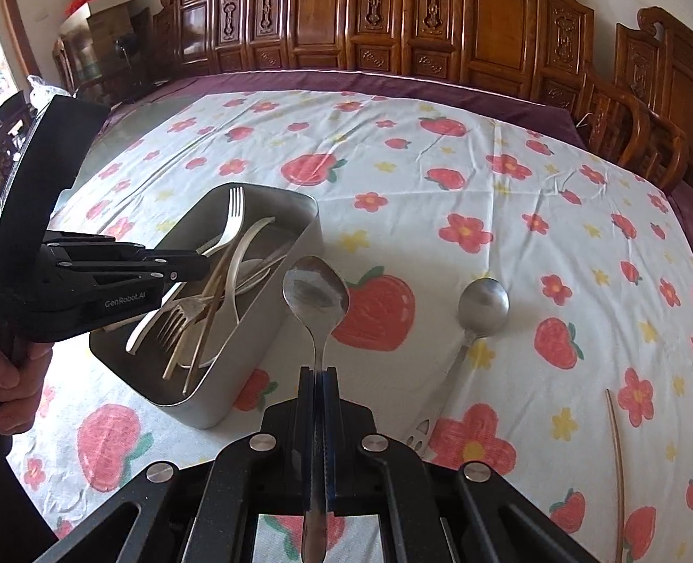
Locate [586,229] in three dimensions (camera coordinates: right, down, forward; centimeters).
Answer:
(30.2, -6.8, 32.6)

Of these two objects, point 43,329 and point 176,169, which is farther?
point 176,169

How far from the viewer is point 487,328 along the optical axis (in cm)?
24.4

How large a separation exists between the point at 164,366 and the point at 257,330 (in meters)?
0.10

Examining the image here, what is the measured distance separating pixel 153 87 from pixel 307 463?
1.91 metres

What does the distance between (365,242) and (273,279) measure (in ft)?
0.40

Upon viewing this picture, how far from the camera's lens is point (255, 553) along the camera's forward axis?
149mm

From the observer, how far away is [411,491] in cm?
6.0

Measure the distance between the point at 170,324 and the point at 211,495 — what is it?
8.42 inches

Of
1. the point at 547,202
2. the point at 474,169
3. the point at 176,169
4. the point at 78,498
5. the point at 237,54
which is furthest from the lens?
the point at 237,54

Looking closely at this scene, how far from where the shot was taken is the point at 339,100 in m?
0.57

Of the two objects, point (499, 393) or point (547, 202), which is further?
point (547, 202)

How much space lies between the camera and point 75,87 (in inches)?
41.46

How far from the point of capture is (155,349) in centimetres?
23.9

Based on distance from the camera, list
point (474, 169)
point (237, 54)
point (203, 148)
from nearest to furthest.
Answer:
point (474, 169) → point (203, 148) → point (237, 54)

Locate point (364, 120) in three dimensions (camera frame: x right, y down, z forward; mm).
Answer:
(33, -267, 497)

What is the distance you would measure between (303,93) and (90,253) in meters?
0.60

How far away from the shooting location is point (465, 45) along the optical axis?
34.85 inches

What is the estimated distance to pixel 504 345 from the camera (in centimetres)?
24.0

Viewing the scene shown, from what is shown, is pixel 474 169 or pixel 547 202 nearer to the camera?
pixel 547 202

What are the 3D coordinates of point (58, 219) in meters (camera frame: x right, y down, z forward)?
(-0.505, -0.120, 0.406)

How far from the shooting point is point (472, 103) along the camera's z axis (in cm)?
84.0

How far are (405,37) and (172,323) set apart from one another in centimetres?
123.2
